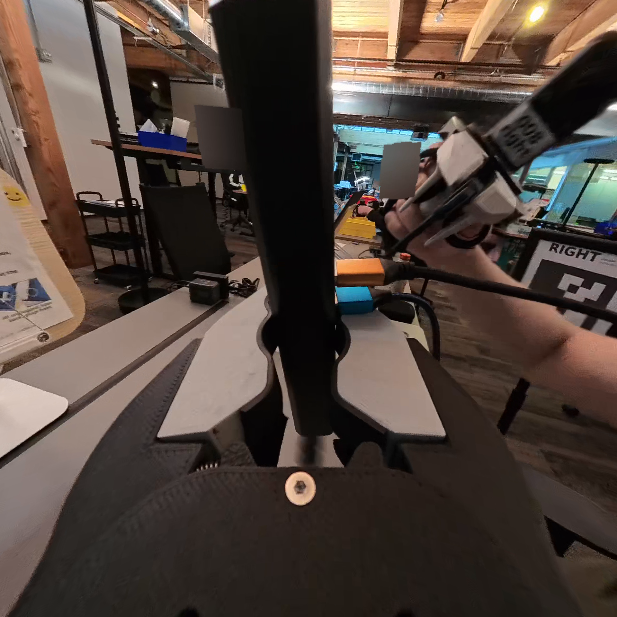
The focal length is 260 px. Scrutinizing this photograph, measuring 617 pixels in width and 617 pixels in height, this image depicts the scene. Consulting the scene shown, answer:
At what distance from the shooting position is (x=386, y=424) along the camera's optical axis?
0.065 meters

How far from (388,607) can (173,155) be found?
261.0cm

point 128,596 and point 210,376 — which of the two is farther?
point 210,376

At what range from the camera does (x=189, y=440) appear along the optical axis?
2.44 inches

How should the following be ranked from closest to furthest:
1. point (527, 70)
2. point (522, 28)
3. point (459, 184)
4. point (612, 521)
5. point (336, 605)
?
point (336, 605) < point (459, 184) < point (612, 521) < point (522, 28) < point (527, 70)

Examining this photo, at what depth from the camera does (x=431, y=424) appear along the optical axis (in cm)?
6.5

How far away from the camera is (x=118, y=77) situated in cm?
426.7

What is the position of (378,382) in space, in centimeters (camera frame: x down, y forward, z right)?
(2.2, 7.6, 2.1)

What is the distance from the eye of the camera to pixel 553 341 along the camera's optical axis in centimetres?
34.1

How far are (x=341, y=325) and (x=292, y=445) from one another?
1.157ft

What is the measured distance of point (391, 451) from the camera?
0.207 feet

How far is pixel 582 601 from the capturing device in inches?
11.22

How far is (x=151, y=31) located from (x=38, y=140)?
374.1cm

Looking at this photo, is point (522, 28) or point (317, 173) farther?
point (522, 28)

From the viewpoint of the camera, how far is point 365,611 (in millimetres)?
37

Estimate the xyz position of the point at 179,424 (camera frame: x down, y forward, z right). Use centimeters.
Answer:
(2.9, 6.5, -3.3)

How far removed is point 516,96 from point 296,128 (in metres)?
6.544

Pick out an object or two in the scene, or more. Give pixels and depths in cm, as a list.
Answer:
- rigid black rectangular hub [284,200]: 7.0 cm
